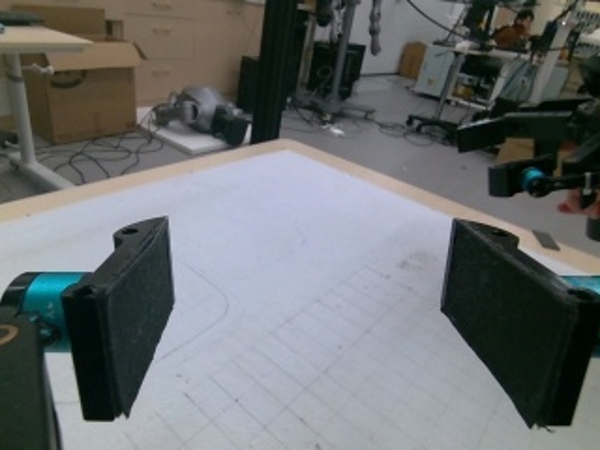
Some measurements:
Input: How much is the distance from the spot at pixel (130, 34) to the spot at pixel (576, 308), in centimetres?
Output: 300.1 centimetres
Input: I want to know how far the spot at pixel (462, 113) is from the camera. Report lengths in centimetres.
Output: 398.3 centimetres
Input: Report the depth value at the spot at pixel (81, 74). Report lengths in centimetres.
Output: 206.4 centimetres
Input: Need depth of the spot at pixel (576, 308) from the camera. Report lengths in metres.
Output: 0.068 metres
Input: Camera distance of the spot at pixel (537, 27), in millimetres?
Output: 3658 millimetres
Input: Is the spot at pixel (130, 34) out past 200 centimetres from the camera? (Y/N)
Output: Y
